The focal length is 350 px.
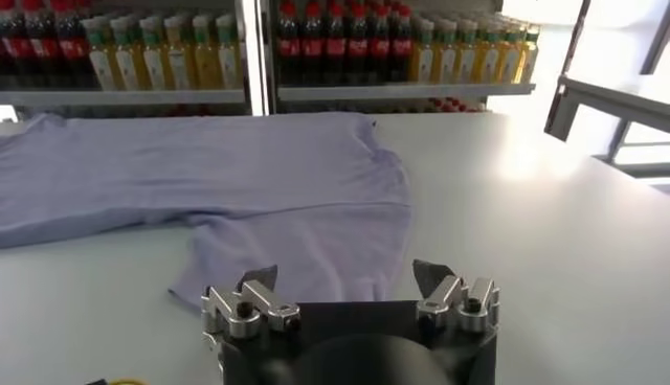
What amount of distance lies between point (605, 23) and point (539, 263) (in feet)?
6.798

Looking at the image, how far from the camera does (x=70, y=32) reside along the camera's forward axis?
963mm

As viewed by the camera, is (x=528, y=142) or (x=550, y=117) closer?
(x=528, y=142)

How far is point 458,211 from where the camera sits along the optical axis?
357 millimetres

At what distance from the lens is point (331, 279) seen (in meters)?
0.266

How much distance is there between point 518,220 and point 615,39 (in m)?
2.070

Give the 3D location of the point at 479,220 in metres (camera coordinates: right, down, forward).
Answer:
(0.140, 0.023, 0.344)

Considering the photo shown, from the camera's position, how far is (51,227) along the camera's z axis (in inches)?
11.90

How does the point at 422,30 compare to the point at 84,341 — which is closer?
the point at 84,341

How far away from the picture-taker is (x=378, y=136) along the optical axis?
53.8 cm

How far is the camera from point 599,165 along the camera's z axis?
1.516ft

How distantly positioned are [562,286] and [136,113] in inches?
56.96

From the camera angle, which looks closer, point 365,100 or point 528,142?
point 528,142

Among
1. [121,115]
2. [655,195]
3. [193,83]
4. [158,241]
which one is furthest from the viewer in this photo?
[121,115]

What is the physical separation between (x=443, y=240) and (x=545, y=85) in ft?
6.255

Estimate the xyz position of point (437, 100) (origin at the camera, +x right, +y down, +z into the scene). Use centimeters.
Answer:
(38.9, -38.0, 137.5)

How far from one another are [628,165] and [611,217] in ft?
7.985

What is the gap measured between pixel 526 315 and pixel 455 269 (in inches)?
2.34

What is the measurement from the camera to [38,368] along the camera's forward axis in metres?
0.200

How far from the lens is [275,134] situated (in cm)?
53.5

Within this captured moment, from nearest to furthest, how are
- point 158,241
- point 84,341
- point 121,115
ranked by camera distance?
1. point 84,341
2. point 158,241
3. point 121,115

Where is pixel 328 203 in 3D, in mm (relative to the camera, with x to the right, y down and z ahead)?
(-11, 7, 365)

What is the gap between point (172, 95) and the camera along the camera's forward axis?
1048 mm
